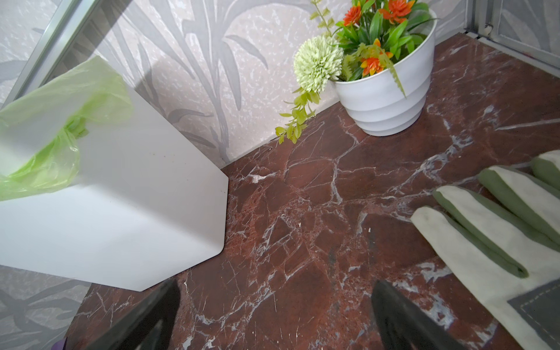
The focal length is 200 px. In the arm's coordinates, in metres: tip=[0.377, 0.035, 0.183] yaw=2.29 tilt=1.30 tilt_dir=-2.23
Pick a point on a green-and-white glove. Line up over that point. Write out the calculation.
Green-and-white glove: at (485, 236)
Going straight down, the gripper lands at: (366, 336)
Error right in the picture ~ 0.131 m
Error up in the picture ~ 0.058 m
Picture right, in the arm's axes = (cos(yaw), sin(yaw)) = (cos(2.29), sin(2.29)) = (-0.659, 0.752)
Picture up, in the arm's axes = (-sin(yaw), cos(yaw)) = (-0.752, -0.659)
Move = error right * picture right + error up * picture up = 0.131 * (-0.659, 0.752) + 0.058 * (-0.752, -0.659) = (-0.130, 0.060) m
Goal = tip + move = (0.377, 0.035) + (-0.130, 0.060) = (0.247, 0.095) m
Length of the move = sqrt((-0.130)**2 + 0.060**2) = 0.143 m
Lined up before the move (within 0.02 m)? 0.143 >= 0.02, so no
